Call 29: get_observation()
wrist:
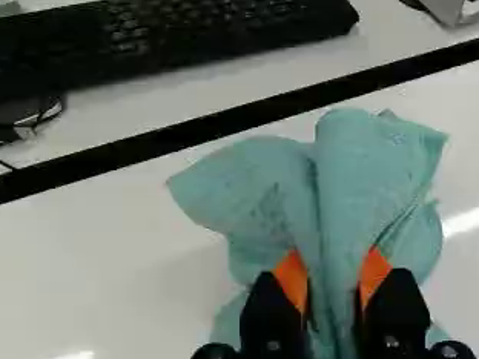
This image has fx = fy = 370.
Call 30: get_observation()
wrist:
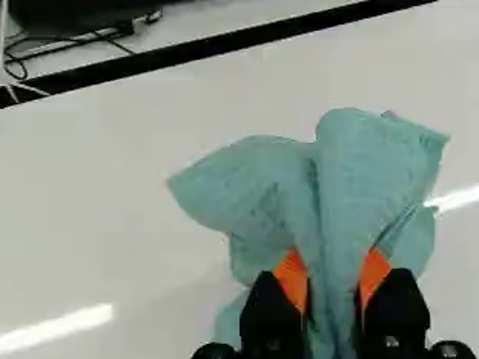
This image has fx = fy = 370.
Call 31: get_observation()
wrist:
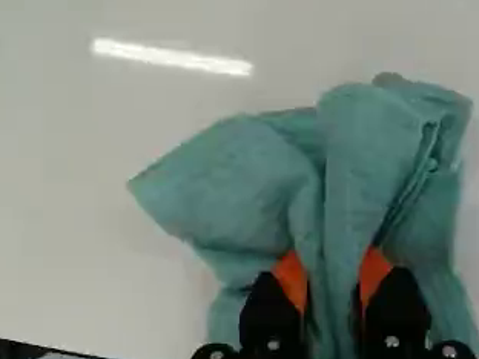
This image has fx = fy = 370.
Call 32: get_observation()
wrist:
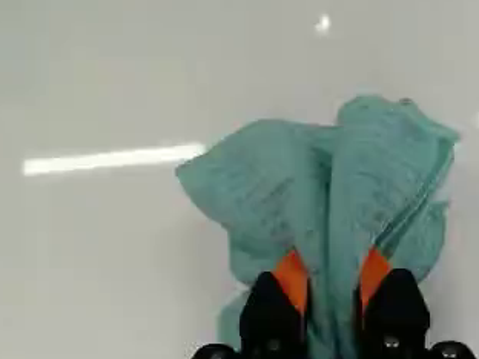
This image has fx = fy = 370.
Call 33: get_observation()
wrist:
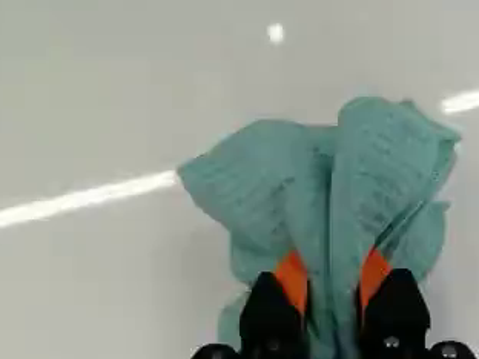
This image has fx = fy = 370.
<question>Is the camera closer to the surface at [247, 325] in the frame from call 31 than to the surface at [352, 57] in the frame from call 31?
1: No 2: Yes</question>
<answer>2</answer>
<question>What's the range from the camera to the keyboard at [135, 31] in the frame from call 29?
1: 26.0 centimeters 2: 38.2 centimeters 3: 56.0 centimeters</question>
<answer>2</answer>
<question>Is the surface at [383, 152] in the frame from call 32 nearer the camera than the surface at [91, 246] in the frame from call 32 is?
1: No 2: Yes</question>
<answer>2</answer>
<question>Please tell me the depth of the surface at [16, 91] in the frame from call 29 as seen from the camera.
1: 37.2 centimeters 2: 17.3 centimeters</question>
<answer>1</answer>
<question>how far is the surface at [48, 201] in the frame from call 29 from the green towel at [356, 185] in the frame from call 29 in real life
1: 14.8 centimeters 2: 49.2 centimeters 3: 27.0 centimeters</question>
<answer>3</answer>
